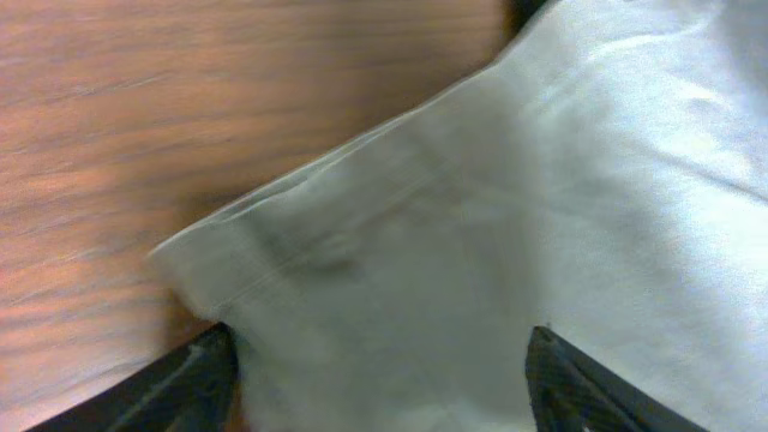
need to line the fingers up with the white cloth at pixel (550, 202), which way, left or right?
The answer is right.
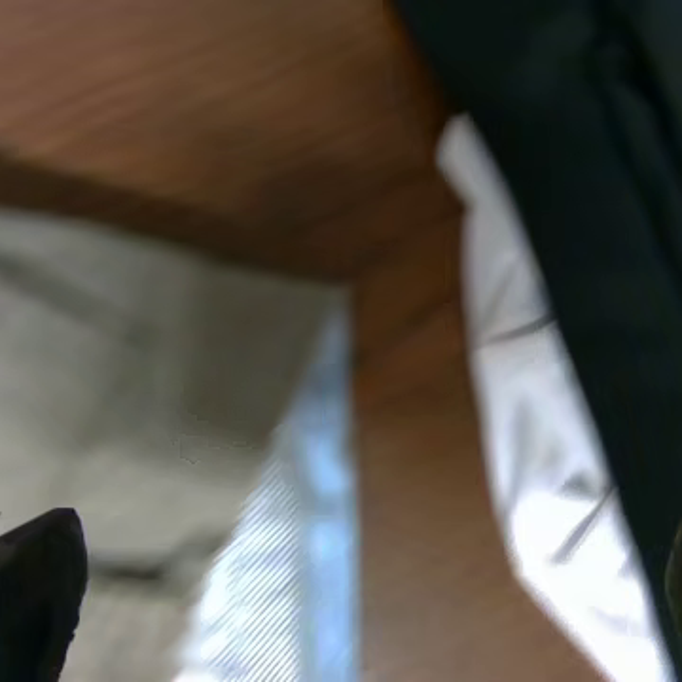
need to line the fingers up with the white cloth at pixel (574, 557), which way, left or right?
The answer is right.
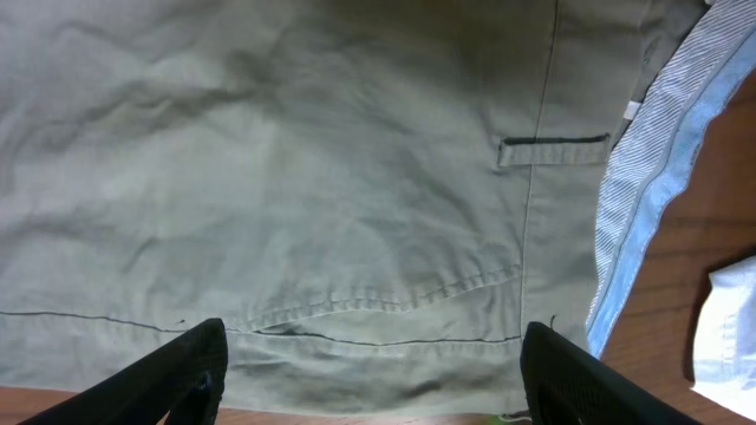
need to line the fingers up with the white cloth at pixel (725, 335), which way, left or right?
The answer is right.
